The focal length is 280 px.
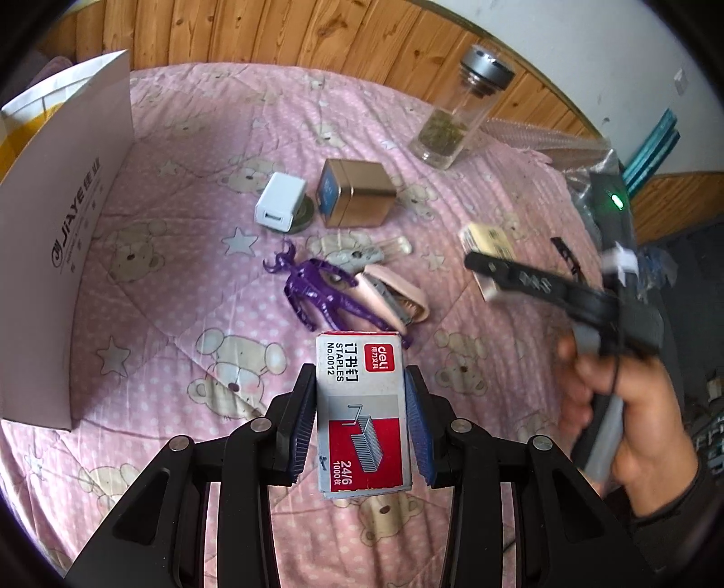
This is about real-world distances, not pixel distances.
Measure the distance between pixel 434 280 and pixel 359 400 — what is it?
0.17 m

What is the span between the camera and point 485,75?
222mm

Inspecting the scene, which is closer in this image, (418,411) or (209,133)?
(418,411)

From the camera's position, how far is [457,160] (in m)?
0.39

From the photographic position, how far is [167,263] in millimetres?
169

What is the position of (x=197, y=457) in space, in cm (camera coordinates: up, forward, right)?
(-4.8, 6.5, -4.9)

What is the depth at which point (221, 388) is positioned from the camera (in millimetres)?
150

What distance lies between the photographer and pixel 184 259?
176mm

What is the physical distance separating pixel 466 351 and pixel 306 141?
27.9 centimetres

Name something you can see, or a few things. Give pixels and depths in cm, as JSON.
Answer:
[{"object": "pink stapler", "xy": [398, 299], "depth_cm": 20.5}]

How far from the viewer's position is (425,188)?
309mm

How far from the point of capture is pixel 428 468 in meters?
0.07

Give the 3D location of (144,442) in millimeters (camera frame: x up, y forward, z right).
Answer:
(-86, 115, -129)

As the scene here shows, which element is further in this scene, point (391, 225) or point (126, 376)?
point (391, 225)

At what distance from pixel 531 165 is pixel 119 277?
2.603ft

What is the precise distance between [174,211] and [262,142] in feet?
0.42

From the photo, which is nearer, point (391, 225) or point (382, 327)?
point (382, 327)

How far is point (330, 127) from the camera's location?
30.9cm
